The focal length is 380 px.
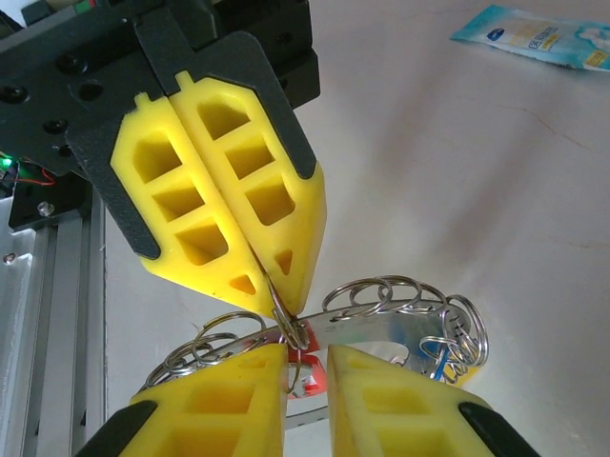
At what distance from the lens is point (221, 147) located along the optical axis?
0.307 ft

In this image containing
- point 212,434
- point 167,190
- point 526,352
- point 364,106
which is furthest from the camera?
point 364,106

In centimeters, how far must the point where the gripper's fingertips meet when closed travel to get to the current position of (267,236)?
3.3

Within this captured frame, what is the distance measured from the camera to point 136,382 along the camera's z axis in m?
0.246

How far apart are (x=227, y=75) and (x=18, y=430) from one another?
0.272 meters

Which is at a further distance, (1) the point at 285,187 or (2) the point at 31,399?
(2) the point at 31,399

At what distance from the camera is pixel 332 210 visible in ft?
1.030

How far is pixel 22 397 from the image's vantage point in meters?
0.248

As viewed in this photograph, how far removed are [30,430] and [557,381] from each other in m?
0.327

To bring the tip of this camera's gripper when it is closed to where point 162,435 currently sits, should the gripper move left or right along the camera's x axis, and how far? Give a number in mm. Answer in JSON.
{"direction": "left", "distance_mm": 22}

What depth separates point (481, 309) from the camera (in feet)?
0.818

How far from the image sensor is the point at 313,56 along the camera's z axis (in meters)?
0.140

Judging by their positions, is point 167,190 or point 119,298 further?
point 119,298

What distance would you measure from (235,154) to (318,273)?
0.638 ft

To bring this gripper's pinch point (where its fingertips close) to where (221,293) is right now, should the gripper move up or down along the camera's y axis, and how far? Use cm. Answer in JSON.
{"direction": "up", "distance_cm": 1.7}

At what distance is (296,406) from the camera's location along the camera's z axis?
0.227 metres

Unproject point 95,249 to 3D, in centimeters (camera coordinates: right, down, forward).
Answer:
(-17.7, 1.8, 31.7)

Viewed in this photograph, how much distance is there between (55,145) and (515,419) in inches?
10.09

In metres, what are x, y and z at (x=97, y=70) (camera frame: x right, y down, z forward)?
(-0.053, -0.041, 0.096)

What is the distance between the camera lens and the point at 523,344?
0.767 feet

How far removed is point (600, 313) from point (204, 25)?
28.2 cm

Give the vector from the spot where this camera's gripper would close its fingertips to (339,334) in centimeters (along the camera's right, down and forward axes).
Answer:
(1.0, -0.2, 1.9)

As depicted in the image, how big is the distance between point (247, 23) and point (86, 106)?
5.8 cm

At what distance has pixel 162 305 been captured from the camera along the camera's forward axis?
0.278 metres

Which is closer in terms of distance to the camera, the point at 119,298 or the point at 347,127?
the point at 119,298

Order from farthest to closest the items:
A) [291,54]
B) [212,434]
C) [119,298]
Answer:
[119,298] → [291,54] → [212,434]

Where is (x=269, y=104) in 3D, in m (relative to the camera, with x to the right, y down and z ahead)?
(-0.009, -0.031, 0.095)
